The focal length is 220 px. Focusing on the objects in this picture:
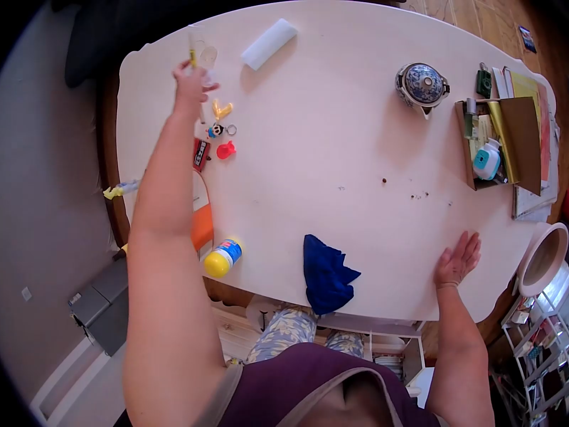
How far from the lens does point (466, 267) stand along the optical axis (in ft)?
1.211

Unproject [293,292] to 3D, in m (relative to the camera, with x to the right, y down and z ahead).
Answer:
(0.023, 0.214, 0.564)

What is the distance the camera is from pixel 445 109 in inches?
11.86

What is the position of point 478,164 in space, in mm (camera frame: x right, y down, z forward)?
(351, -93, 272)

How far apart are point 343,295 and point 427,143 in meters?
0.395

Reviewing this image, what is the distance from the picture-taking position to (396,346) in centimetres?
100.4

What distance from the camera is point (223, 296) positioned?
140.6cm

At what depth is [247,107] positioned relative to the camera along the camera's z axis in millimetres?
422

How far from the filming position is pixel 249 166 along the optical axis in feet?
1.555

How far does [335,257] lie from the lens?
0.482 m

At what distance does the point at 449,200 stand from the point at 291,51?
0.449m

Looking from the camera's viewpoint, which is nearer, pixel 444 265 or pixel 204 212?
pixel 444 265

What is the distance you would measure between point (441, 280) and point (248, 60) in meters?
0.646

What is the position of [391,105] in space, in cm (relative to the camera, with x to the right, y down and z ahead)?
(19.4, -20.4, 33.3)

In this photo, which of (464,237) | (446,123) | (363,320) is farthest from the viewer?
(363,320)

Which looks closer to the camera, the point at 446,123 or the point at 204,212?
the point at 446,123

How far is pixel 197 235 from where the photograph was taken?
0.502 metres

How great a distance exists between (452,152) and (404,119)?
0.126 m

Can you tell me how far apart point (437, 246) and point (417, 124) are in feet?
0.898

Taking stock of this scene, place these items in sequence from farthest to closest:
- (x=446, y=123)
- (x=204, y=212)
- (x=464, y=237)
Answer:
(x=204, y=212) > (x=464, y=237) > (x=446, y=123)

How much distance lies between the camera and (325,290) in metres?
0.483

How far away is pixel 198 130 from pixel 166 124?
0.618ft

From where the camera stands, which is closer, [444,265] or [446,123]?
[446,123]
